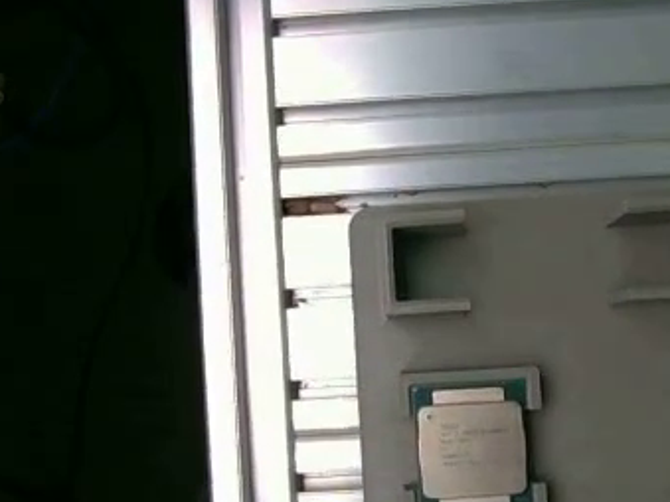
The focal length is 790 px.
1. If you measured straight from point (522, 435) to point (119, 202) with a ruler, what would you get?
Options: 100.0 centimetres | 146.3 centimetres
100.0 centimetres
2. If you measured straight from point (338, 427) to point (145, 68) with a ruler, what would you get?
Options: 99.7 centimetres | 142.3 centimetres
99.7 centimetres
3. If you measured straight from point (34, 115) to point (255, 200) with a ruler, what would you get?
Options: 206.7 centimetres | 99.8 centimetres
99.8 centimetres
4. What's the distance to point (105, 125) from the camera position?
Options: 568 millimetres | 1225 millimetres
1225 millimetres
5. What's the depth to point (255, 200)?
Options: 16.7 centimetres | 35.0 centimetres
35.0 centimetres
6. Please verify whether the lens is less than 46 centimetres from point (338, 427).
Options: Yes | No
Yes
